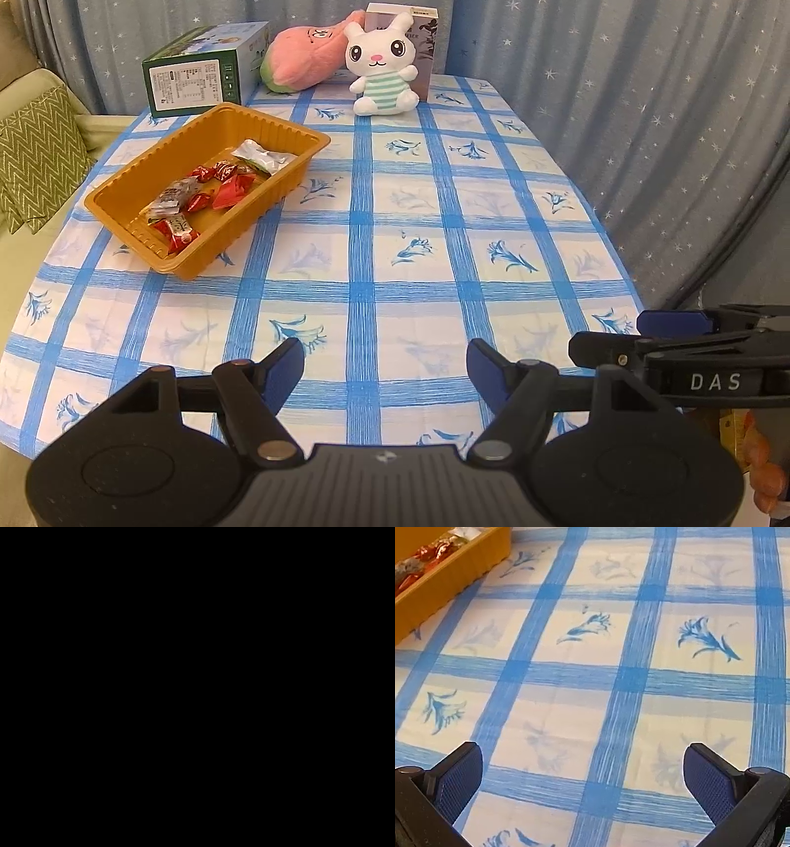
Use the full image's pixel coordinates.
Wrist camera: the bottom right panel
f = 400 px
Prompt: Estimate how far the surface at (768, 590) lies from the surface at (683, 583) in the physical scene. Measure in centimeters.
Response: Approximately 9.1cm

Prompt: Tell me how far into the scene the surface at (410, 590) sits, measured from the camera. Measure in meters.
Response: Approximately 0.414m

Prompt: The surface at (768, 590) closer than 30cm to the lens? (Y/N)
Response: N

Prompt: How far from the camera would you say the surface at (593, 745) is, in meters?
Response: Approximately 0.330m

